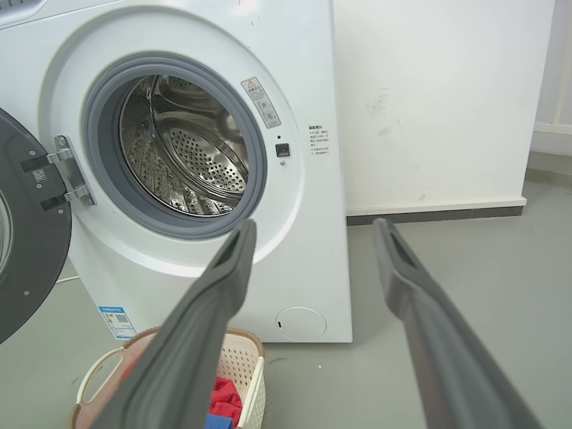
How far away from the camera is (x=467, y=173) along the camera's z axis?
1030 millimetres

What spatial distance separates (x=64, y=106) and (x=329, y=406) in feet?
2.46

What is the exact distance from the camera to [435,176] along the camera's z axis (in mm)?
1056

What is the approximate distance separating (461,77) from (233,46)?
0.80 meters

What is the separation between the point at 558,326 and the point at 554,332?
0.89 inches

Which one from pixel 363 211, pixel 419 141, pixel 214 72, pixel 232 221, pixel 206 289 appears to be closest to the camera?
pixel 206 289

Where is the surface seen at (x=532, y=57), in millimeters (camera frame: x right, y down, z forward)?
(756, -483, 828)

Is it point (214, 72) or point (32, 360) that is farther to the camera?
point (32, 360)

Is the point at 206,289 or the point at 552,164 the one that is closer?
the point at 206,289

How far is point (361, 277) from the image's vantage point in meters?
0.91

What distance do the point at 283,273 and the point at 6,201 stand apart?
19.06 inches

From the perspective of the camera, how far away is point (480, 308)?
72.2 centimetres

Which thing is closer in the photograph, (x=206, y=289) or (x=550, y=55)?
(x=206, y=289)

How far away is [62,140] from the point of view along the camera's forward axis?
1.877 feet

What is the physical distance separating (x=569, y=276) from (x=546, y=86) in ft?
2.90

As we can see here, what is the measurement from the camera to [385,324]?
29.04 inches

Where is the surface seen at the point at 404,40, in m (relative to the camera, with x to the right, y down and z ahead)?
(0.364, -0.540, 0.880)

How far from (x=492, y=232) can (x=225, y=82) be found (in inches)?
40.09

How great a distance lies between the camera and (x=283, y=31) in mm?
407

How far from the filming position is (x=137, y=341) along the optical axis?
0.62 m

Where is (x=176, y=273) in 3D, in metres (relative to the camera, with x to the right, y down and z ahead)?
(-0.234, 0.127, 0.653)

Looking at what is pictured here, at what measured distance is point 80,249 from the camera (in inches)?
26.32

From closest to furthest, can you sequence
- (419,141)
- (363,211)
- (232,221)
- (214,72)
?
(214,72)
(232,221)
(419,141)
(363,211)
